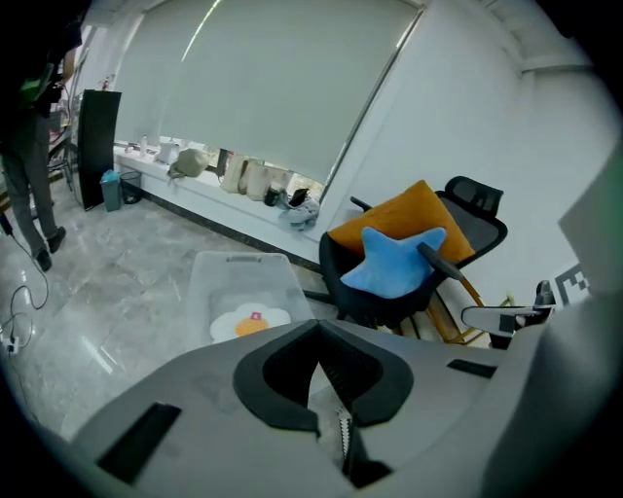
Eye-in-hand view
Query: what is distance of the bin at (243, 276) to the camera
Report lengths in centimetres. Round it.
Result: 70 cm.
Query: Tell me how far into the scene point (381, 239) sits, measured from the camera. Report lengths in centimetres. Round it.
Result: 38 cm.
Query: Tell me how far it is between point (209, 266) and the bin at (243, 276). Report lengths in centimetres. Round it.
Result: 18 cm.
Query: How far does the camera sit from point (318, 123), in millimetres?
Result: 824 mm.
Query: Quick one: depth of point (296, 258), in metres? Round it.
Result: 1.14 m.
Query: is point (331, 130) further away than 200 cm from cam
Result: No.
